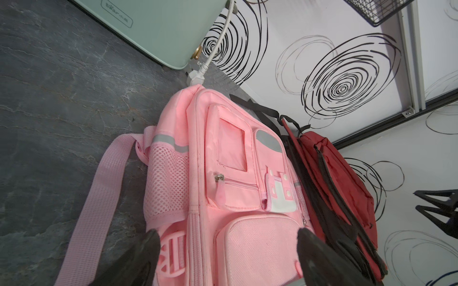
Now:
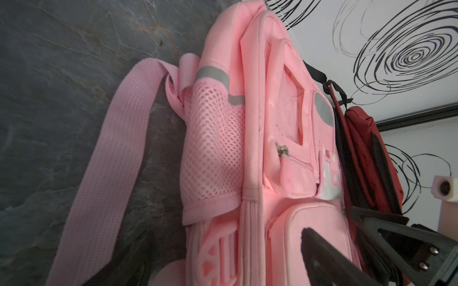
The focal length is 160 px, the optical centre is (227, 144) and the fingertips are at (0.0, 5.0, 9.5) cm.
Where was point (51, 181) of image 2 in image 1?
[61, 217]
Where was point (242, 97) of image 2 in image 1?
[187, 147]
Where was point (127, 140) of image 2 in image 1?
[109, 186]
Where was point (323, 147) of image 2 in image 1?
[269, 170]
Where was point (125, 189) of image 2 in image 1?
[107, 218]
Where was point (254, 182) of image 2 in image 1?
[194, 201]
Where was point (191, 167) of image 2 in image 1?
[148, 196]
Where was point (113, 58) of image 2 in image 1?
[100, 136]
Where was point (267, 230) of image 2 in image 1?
[214, 236]
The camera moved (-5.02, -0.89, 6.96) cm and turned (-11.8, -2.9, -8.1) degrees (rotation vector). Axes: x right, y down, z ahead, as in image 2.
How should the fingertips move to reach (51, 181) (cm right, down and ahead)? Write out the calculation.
Same point in image 1: (61, 217)
Lens distortion: small
With the camera's turn undone = (61, 217) rotated by (11.8, 2.9, 8.1) degrees = (79, 157)
Disparity in x = 79 - 51 = 28 px
Pixels from centre = 79 - 227 = -148 px
Depth = (focal length × move right - pixels from centre × move ahead) / disparity = (160 × (-5.02) - (-148) × 6.96) / 28 = (-803.2 - (-1030.08)) / 28 = 226.88 / 28 = 8.1 cm
Right of the camera = (x - centre x) × depth / focal length = (51 - 227) × 8.1 / 160 = -8.9 cm
Down from the camera = (y - centre y) × depth / focal length = (181 - 144) × 8.1 / 160 = 1.9 cm
Offset = (right, down, depth) - fingertips = (-8.9, 1.9, 8.1) - (0.0, 5.0, 9.5) = (-8.9, -3.1, -1.4) cm
Between the fingers? no
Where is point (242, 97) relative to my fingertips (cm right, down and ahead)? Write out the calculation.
Same point in image 1: (187, 147)
Lens distortion: small
With the camera's turn undone = (187, 147) rotated by (11.8, 2.9, 8.1) degrees = (197, 109)
Disparity in x = 197 - 242 = -45 px
Pixels from centre = 197 - 227 = -30 px
Depth = (focal length × move right - pixels from centre × move ahead) / disparity = (160 × (-5.02) - (-30) × 6.96) / (-45) = (-803.2 - (-208.8)) / (-45) = -594.4 / (-45) = 13.2 cm
Right of the camera ≈ 1.2 cm
Down from the camera ≈ -3.6 cm
Offset = (right, down, depth) - fingertips = (1.2, -3.6, 13.2) - (0.0, 5.0, 9.5) = (1.2, -8.6, 3.7) cm
Between the fingers? no
